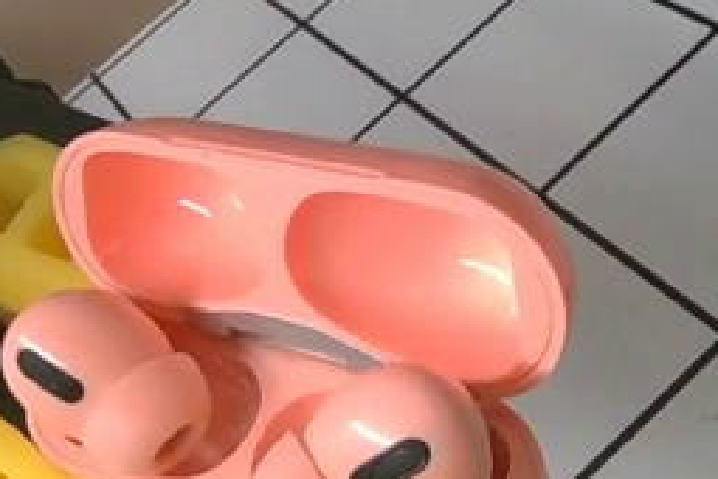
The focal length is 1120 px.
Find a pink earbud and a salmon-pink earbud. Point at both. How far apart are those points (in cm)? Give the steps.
Pink earbud: pixel (392, 446), depth ≈ 9.3 cm
Salmon-pink earbud: pixel (111, 395), depth ≈ 10.9 cm
Gap across the image ≈ 2.7 cm
Depth gap = 10.9 − 9.3 = 1.6 cm
Straight-line distance = √(gap across the image² + depth gap²) = √(2.7² + 1.6²) = 3.1 cm
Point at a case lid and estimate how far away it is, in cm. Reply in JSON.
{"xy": [418, 260], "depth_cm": 10.2}
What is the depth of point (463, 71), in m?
0.498
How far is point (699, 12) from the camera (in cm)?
45.2
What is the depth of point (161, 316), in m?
0.119
